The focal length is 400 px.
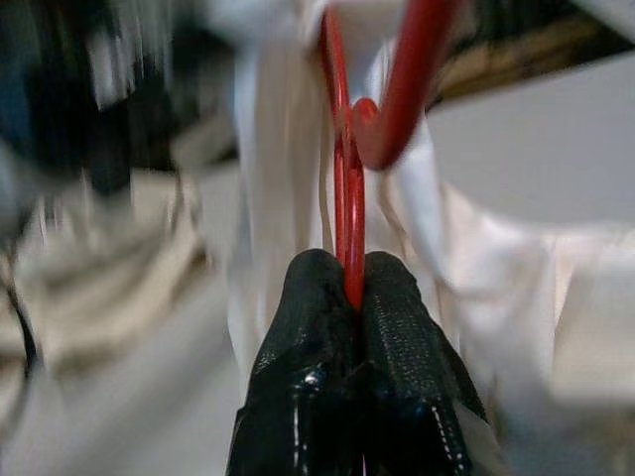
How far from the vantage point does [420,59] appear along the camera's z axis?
0.058 metres

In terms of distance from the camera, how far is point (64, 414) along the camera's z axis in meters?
0.415

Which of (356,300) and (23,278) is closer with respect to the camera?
(356,300)

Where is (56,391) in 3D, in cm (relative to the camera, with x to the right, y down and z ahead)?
(-29.6, 17.6, 45.6)

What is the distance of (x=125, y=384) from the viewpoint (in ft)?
1.364

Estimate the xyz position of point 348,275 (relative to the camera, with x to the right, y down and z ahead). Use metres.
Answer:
(0.006, 0.008, 0.080)

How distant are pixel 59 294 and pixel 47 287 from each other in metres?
0.022

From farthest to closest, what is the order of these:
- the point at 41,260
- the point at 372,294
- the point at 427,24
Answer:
the point at 41,260
the point at 372,294
the point at 427,24

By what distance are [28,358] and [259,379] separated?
577mm

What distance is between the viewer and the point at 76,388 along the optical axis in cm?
44.7

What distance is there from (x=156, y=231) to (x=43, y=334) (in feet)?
0.766

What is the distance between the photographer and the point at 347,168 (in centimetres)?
9.2

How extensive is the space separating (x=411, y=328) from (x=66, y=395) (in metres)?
0.504

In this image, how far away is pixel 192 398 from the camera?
35.8 centimetres

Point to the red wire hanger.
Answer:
(345, 188)

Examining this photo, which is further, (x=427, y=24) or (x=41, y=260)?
(x=41, y=260)

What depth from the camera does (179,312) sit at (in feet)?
1.627

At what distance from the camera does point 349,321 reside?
6.9 centimetres
